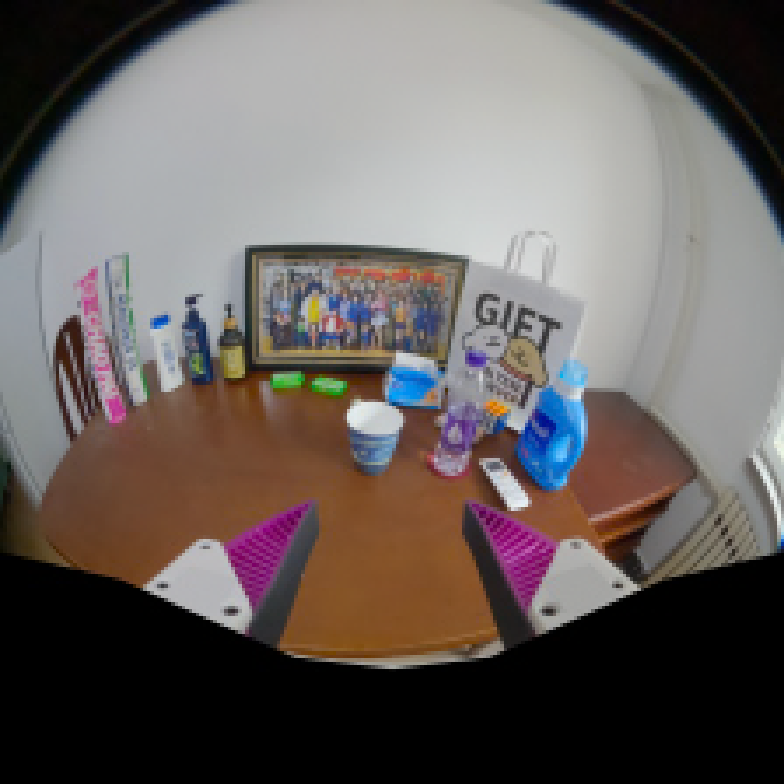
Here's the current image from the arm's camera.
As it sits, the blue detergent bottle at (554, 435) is 23 cm tall.
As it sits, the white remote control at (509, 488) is 2 cm tall.
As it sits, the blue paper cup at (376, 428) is 11 cm tall.
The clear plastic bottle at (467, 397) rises 23 cm from the table.
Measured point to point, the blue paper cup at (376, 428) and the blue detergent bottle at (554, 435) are 33 cm apart.
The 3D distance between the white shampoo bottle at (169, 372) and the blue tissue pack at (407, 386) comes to 63 cm.
